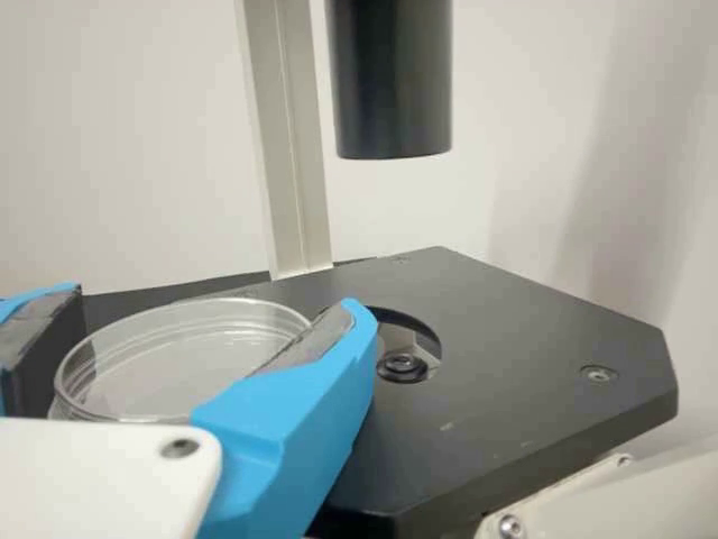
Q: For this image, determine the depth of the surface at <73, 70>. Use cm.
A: approximately 72.2 centimeters
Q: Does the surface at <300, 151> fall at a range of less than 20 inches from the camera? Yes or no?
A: yes
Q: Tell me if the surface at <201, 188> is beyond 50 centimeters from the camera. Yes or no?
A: yes
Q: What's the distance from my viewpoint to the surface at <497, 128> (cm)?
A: approximately 42.4 centimeters
